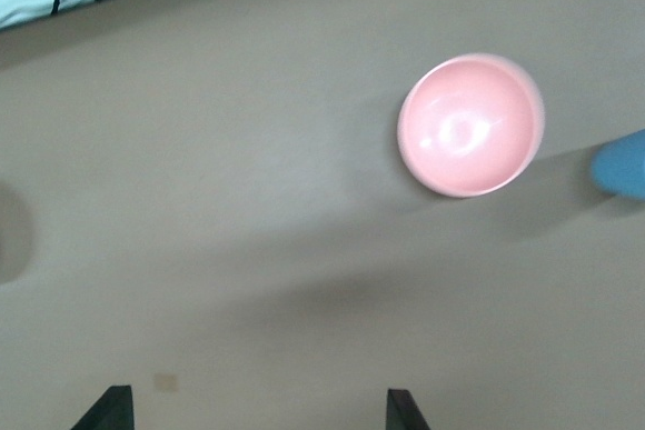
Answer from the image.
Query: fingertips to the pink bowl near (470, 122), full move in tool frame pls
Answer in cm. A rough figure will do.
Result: 21cm to the right / 15cm up / 31cm forward
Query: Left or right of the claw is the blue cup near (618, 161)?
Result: Right
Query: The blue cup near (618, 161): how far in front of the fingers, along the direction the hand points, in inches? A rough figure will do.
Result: 10in
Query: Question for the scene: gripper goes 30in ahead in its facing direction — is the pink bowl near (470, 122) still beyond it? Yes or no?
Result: No
